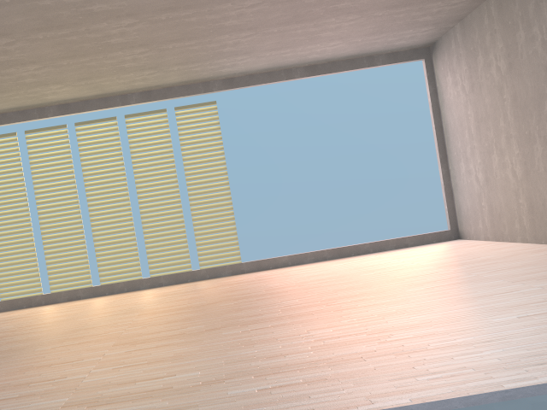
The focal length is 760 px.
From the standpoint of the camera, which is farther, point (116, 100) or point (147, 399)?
point (116, 100)

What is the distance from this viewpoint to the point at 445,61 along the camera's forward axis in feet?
30.6

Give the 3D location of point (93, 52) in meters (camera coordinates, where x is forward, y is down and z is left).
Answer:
(7.18, -1.45, 1.71)

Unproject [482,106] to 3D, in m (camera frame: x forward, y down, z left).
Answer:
(8.38, -1.06, -2.24)

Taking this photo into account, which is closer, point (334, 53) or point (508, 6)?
point (508, 6)

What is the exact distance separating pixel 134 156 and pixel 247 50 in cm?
222

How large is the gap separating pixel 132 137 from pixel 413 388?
7.40m

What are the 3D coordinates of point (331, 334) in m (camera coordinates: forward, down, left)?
(4.02, 0.69, -0.30)

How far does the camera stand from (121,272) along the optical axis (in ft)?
31.1

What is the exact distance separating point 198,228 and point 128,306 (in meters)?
2.29

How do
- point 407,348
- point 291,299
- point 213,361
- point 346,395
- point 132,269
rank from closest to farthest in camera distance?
point 346,395, point 407,348, point 213,361, point 291,299, point 132,269

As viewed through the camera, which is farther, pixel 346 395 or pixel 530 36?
pixel 530 36

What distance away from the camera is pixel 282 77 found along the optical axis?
31.8 ft

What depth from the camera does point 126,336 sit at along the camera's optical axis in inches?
203

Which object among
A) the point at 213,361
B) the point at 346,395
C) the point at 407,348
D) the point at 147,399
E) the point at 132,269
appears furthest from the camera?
the point at 132,269

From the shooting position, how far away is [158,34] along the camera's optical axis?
695cm

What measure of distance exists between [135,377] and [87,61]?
4.64m

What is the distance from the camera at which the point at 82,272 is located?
9.45 meters

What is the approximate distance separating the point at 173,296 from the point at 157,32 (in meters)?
2.66

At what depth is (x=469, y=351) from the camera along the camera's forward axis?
3117 mm

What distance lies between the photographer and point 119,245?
9.50 meters

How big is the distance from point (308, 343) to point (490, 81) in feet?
16.7

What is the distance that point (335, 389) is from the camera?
9.19ft
